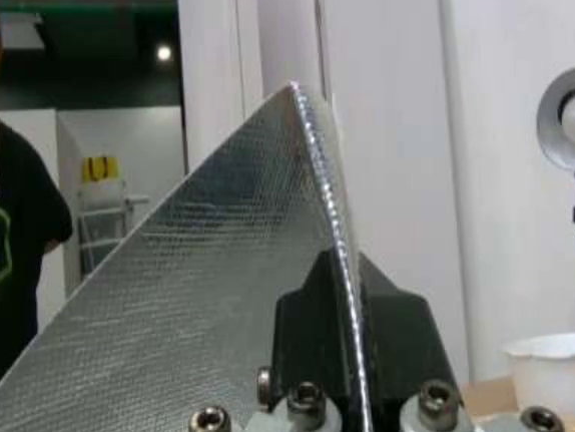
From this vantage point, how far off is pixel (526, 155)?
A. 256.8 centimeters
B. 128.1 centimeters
B.
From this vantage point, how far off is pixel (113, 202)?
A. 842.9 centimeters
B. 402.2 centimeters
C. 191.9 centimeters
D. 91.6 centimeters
B.
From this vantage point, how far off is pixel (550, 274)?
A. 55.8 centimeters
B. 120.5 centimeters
B.
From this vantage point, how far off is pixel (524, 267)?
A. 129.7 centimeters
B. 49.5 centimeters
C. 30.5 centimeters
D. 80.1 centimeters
A.
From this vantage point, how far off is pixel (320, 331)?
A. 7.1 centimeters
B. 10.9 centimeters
B.
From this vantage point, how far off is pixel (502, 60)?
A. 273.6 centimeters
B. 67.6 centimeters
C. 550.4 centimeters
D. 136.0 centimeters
D.
